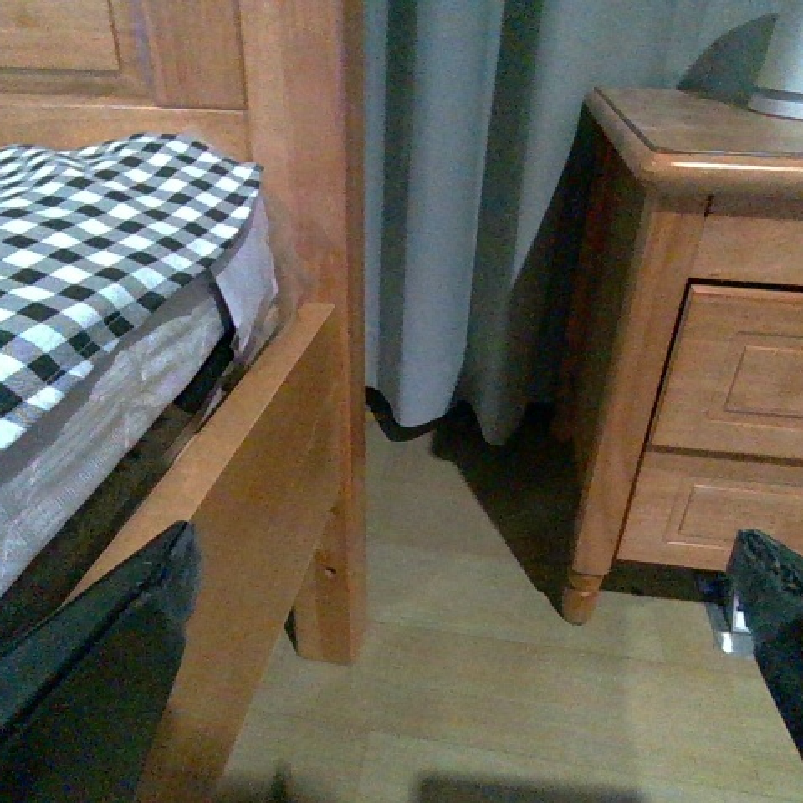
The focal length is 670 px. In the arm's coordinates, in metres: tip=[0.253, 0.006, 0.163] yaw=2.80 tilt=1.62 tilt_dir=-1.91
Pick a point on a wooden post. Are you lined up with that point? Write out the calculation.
Wooden post: pixel (308, 250)
Where the gripper would land if it went straight down: below the image
Error right in the image ~ -0.069 m
Error up in the image ~ 0.348 m
Image right, in the arm's axes = (cos(yaw), sin(yaw)) = (cos(2.80), sin(2.80)) = (-0.942, 0.335)
Image up, in the arm's axes = (-sin(yaw), cos(yaw)) = (-0.335, -0.942)
Move = error right * image right + error up * image up = -0.069 * (-0.942, 0.335) + 0.348 * (-0.335, -0.942) = (-0.052, -0.351) m
Target = tip + move = (0.253, 0.006) + (-0.052, -0.351) = (0.201, -0.345) m
Length of the move = sqrt((-0.052)**2 + (-0.351)**2) = 0.355 m
Lined up (within 0.02 m)? 0.355 >= 0.02, so no
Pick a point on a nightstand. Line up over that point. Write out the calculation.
Nightstand: pixel (656, 201)
Where the gripper would land if it went straight down: below the image
Error right in the image ~ 0.161 m
Error up in the image ~ 0.380 m
Image right, in the arm's axes = (cos(yaw), sin(yaw)) = (cos(2.80), sin(2.80)) = (-0.942, 0.335)
Image up, in the arm's axes = (-sin(yaw), cos(yaw)) = (-0.335, -0.942)
Move = error right * image right + error up * image up = 0.161 * (-0.942, 0.335) + 0.380 * (-0.335, -0.942) = (-0.279, -0.304) m
Target = tip + move = (0.253, 0.006) + (-0.279, -0.304) = (-0.026, -0.298) m
Length of the move = sqrt((-0.279)**2 + (-0.304)**2) = 0.413 m
Lined up to begin with (within 0.02 m)? 0.413 >= 0.02, so no
